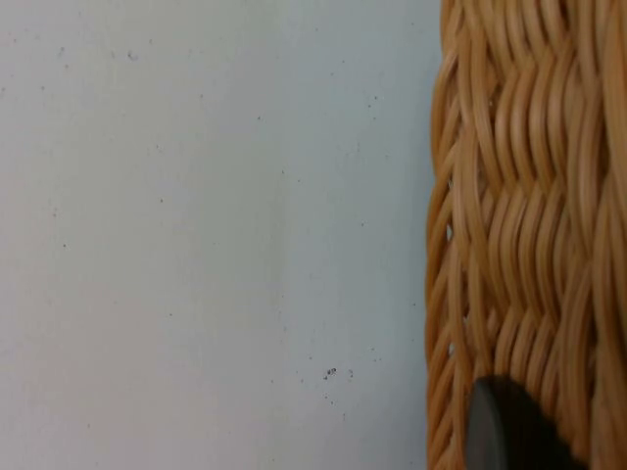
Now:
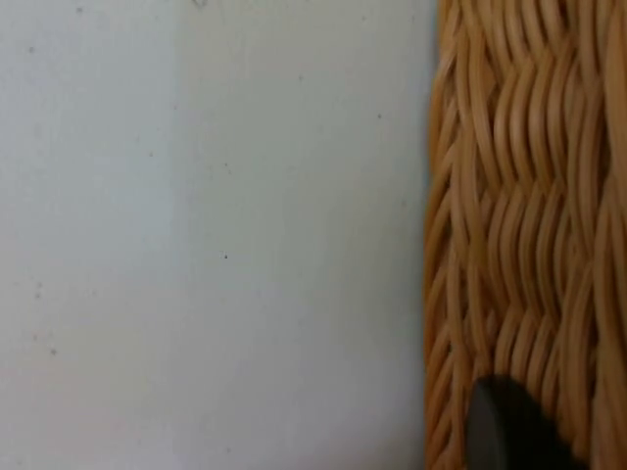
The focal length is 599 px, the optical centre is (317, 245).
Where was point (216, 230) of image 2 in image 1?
[151, 187]
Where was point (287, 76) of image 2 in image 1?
[193, 94]
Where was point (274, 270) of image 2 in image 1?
[192, 213]
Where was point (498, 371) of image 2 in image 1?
moved
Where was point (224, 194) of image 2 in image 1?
[155, 165]
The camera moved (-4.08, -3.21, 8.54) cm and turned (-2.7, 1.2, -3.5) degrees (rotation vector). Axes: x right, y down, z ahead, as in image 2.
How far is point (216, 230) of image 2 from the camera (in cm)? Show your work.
Same point in image 1: (151, 187)
Lens distortion: small
With the camera's turn undone = (151, 187) rotated by (2.7, -1.2, 3.5) degrees = (141, 147)
Parallax in y = 147 - 230 = -83 px
Pixels from centre = 147 - 245 = -98 px
Depth = (focal length × move down - pixels from centre × move ahead) / parallax = (599 × (-3.21) - (-98) × 8.54) / (-83) = (-1922.79 - (-836.92)) / (-83) = -1085.87 / (-83) = 13.1 cm
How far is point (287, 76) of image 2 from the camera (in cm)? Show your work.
Same point in image 1: (193, 94)
Lens distortion: small
With the camera's turn undone = (193, 94) rotated by (2.7, -1.2, 3.5) degrees = (189, 55)
Parallax in x = 189 - 287 = -98 px
Pixels from centre = 189 - 317 = -128 px
Depth = (focal length × move right - pixels from centre × move ahead) / parallax = (599 × (-4.08) - (-128) × 8.54) / (-98) = (-2443.92 - (-1093.12)) / (-98) = -1350.8 / (-98) = 13.8 cm
